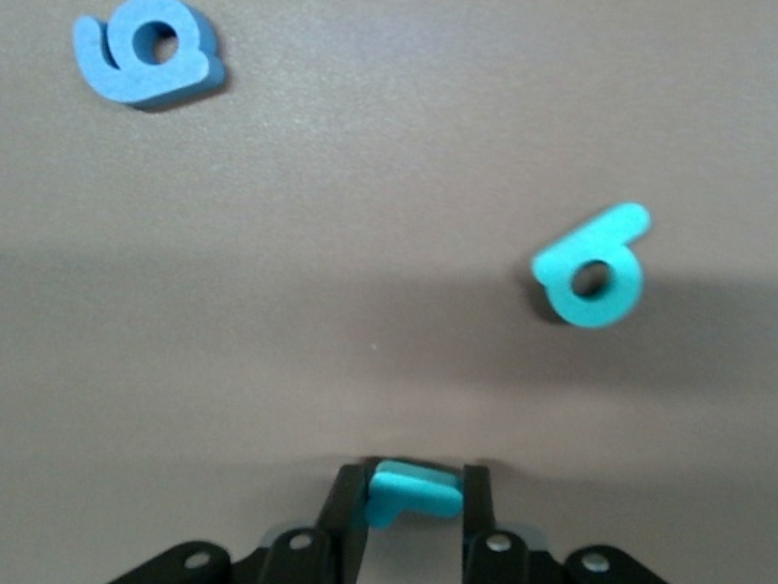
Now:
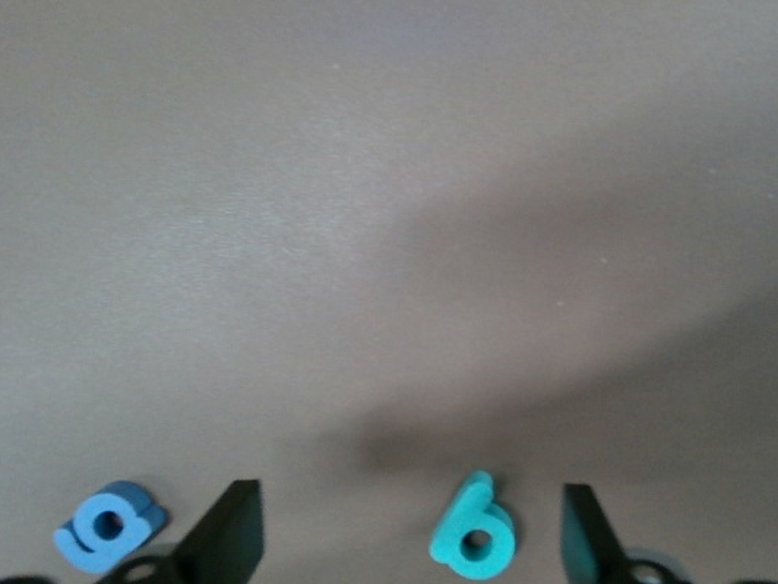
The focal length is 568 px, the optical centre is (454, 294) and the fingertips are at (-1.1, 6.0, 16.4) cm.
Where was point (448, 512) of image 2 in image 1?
[574, 232]
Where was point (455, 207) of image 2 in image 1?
out of view
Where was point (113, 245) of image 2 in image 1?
out of view
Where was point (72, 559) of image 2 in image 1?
[88, 71]
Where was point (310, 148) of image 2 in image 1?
out of view
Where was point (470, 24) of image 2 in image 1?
out of view
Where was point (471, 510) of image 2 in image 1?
[608, 235]
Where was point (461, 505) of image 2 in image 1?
[598, 226]
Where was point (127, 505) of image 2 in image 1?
[193, 27]
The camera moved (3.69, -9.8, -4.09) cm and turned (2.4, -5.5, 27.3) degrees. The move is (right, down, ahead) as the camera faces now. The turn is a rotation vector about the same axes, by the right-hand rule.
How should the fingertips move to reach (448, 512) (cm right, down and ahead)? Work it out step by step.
Same point in image 1: (574, 232)
Lens distortion: small
Without the rotation = (574, 232) rotated by (-2.4, 5.5, -27.3) degrees = (592, 192)
Parallax in y = 192 - 512 = -320 px
Pixels from centre = 192 - 294 = -102 px
Depth = (focal length · move down - pixels from centre · move ahead) / parallax = (568 · (-9.8) - (-102) · (-4.09)) / (-320) = (-5566.4 - 417.18) / (-320) = -5983.58 / (-320) = 18.7 cm
Right of the camera = (x - centre x) · depth / focal length = (448 - 454) · 18.7 / 568 = -0.2 cm
Down from the camera = (y - centre y) · depth / focal length = (512 - 294) · 18.7 / 568 = 7.2 cm
From the fingertips = (right, down, depth) - fingertips = (-0.2, 7.2, 18.7) - (-1.1, 6.0, 16.4) = (0.9, 1.2, 2.3) cm
Between the fingers? no
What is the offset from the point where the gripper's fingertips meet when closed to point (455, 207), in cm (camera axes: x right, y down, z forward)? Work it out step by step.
Same point in image 1: out of view, so can't triangulate
Estimated depth ≈ 17.4 cm
Right of the camera = (x - centre x) · depth / focal length = (455 - 454) · 17.4 / 568 = 0.0 cm
Down from the camera = (y - centre y) · depth / focal length = (207 - 294) · 17.4 / 568 = -2.7 cm
From the fingertips = (right, down, depth) - fingertips = (0.0, -2.7, 17.4) - (-1.1, 6.0, 16.4) = (1.1, -8.7, 1.0) cm
Between the fingers? no
